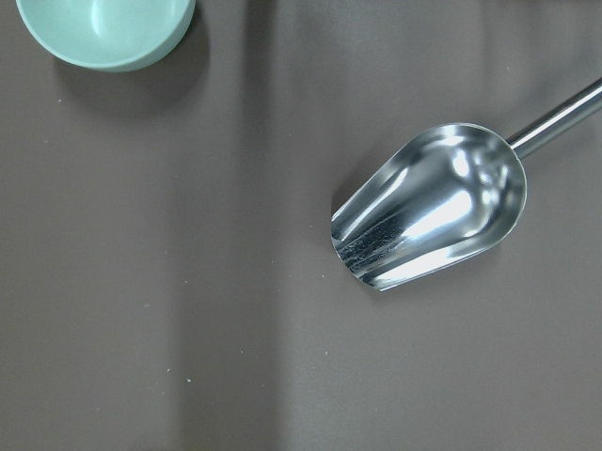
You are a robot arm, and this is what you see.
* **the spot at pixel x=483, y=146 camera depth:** 319 millimetres
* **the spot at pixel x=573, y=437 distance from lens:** 351 millimetres
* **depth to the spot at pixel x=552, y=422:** 352 millimetres
